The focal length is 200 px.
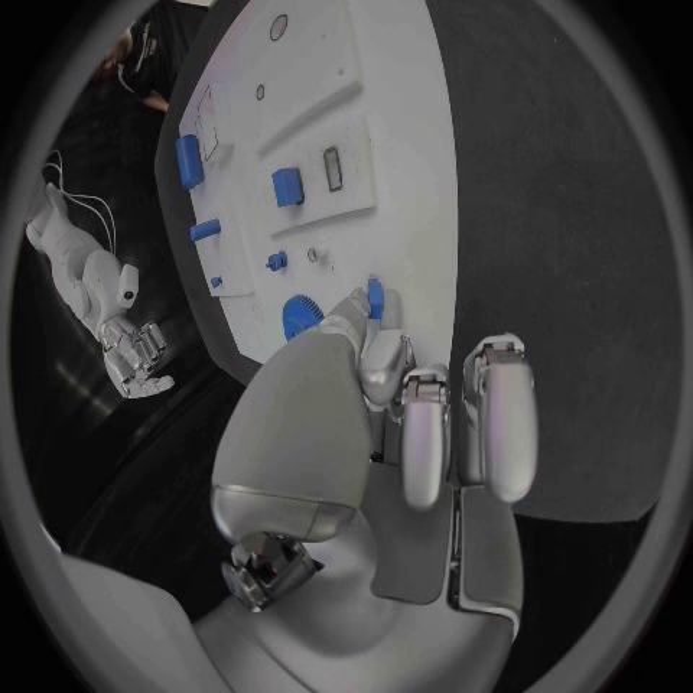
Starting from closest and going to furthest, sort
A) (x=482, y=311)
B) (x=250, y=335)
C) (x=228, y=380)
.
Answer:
1. (x=482, y=311)
2. (x=250, y=335)
3. (x=228, y=380)

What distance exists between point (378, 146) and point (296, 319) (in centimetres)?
13.8

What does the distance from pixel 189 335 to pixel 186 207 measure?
82.7 cm

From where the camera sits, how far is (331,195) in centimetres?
12.2

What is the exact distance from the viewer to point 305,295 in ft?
0.622

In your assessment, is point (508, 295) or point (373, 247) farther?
point (373, 247)

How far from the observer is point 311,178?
0.399 ft

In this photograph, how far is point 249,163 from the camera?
14.9 centimetres

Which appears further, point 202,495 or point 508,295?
point 202,495

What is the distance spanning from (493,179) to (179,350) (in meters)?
1.231

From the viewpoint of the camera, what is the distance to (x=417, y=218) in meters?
0.107

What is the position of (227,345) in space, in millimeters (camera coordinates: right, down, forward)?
(-270, -5, 391)

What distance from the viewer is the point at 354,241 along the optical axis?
137 millimetres

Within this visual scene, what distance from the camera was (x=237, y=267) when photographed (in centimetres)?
22.3

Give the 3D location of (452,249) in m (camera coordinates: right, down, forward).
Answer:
(0.062, -0.048, 0.104)

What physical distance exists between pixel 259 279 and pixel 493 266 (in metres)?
0.232

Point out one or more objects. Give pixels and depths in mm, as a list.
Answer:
- small blue pin (376, 296): 128 mm

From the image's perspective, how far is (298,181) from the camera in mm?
124
